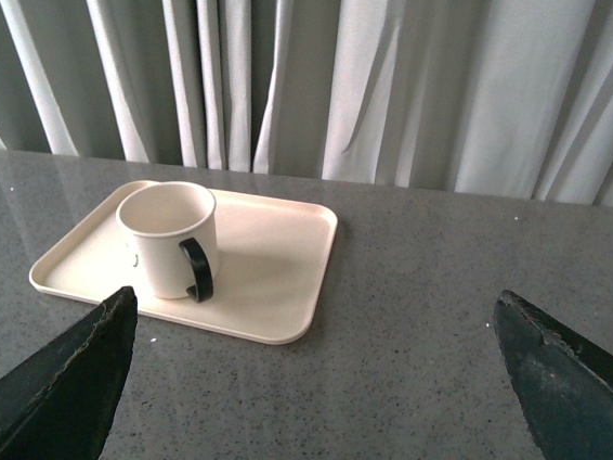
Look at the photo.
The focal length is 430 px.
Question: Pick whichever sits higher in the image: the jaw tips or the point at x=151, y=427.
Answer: In the image, the jaw tips appear higher than the point at x=151, y=427.

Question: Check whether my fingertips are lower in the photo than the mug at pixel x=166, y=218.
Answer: Yes.

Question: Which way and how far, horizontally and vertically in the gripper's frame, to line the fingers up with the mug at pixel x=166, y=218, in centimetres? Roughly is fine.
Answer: The sideways and vertical offset from the gripper's axis to the mug at pixel x=166, y=218 is 13 cm left and 18 cm down.

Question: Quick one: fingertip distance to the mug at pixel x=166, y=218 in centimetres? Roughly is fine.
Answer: From the fingertips, the distance to the mug at pixel x=166, y=218 comes to 39 cm.

